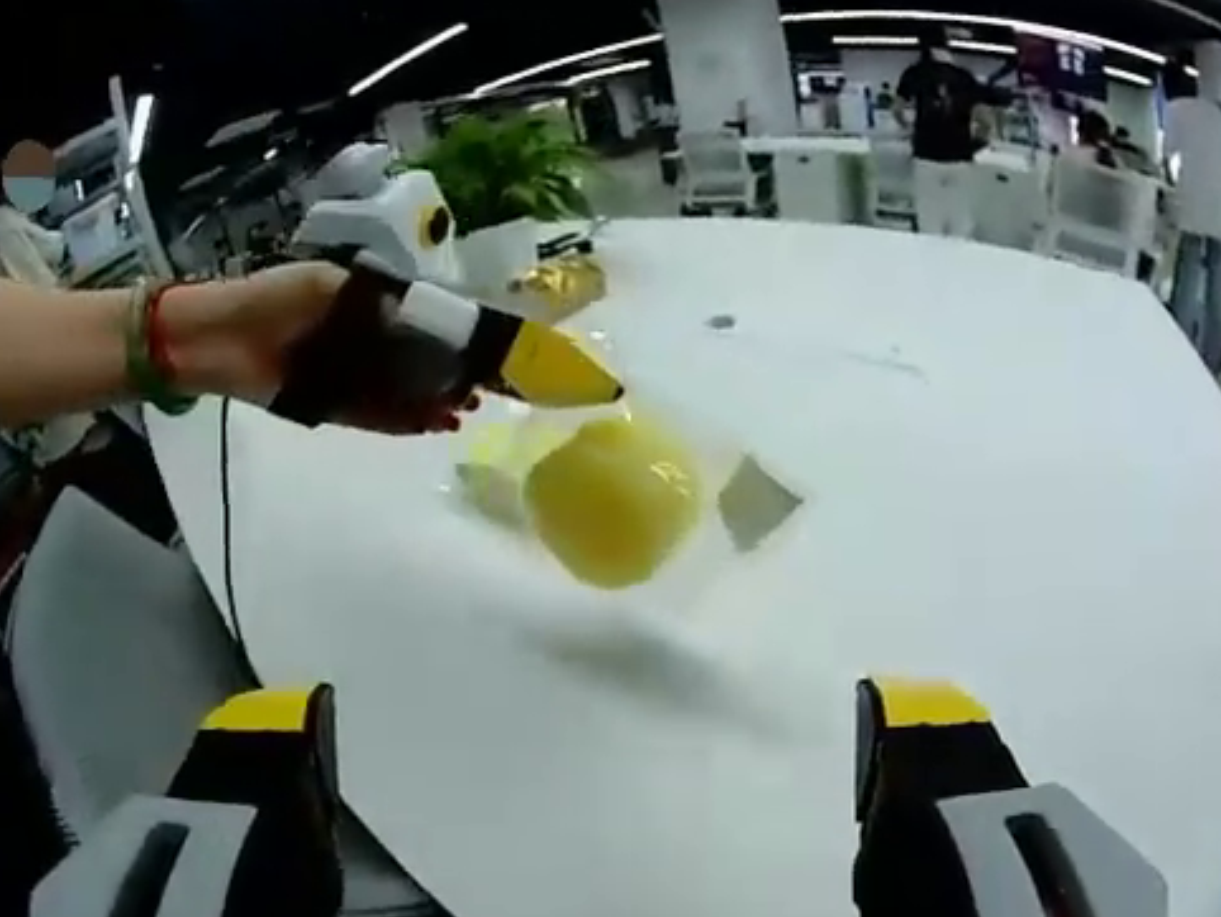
### Is the potted plant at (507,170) at a smaller or larger distance from the camera than the rounded yellow silicone block at (616,500)? Say closer or farther.
farther

### Hey, quick question: would the rounded yellow silicone block at (616,500) be narrow enough for the gripper if the fingers open to 0.04 m? Yes or no?
no

### Which way in the image, up or down, should the robot move the rounded yellow silicone block at (616,500) to put it at the potted plant?
up

